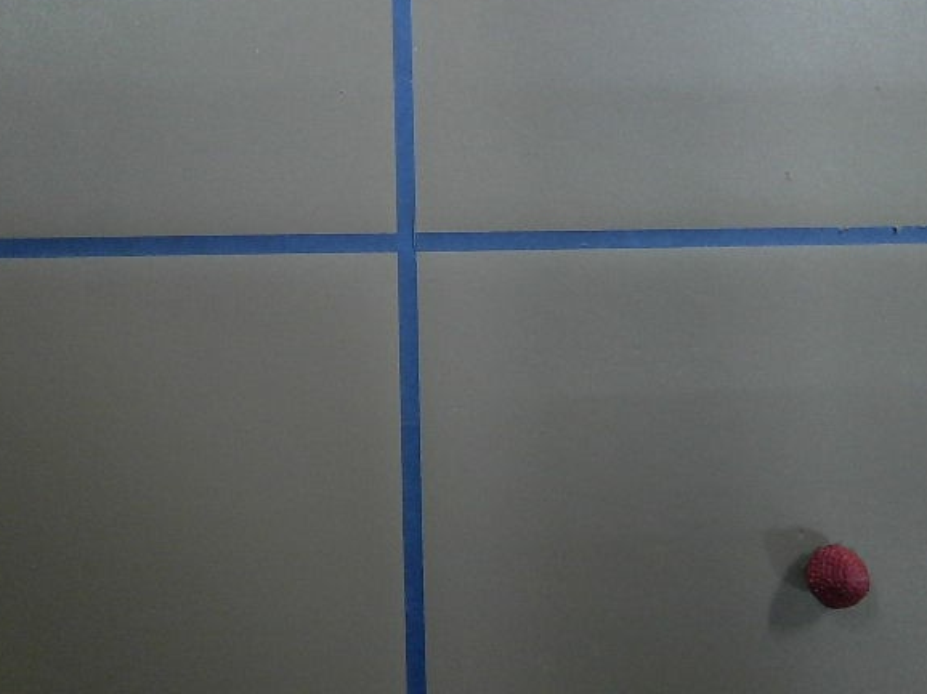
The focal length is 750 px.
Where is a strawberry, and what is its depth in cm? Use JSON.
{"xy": [836, 572], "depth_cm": 37.2}
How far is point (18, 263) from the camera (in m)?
0.370
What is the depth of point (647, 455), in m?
0.390
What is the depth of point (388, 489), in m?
0.380
